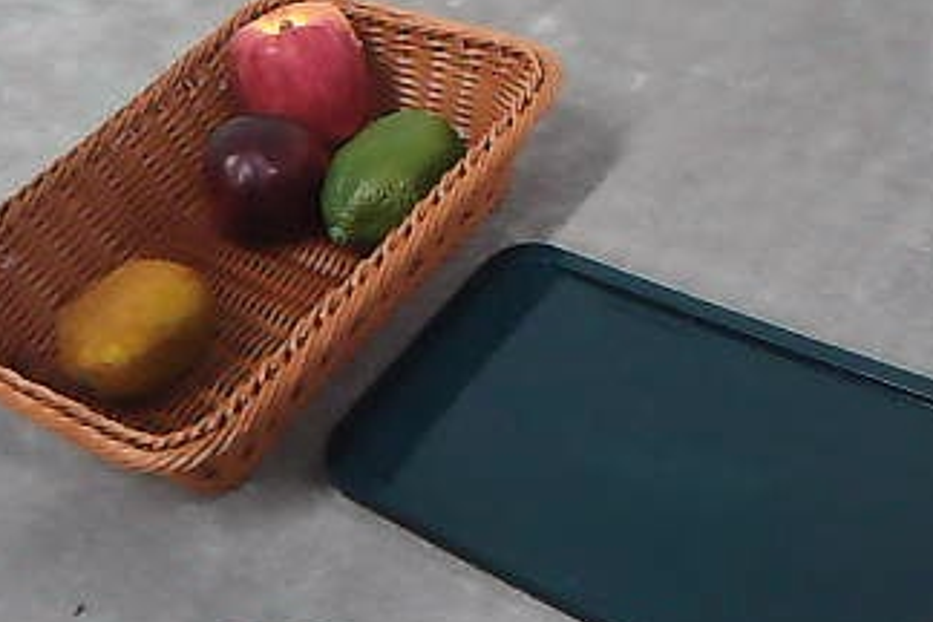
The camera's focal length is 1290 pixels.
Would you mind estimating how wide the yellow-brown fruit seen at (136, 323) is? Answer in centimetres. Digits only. 7.4
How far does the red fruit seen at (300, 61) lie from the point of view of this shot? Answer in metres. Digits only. 0.636
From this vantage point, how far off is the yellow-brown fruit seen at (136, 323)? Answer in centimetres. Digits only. 55.4
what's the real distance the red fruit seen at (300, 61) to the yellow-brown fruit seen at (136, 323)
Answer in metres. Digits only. 0.167
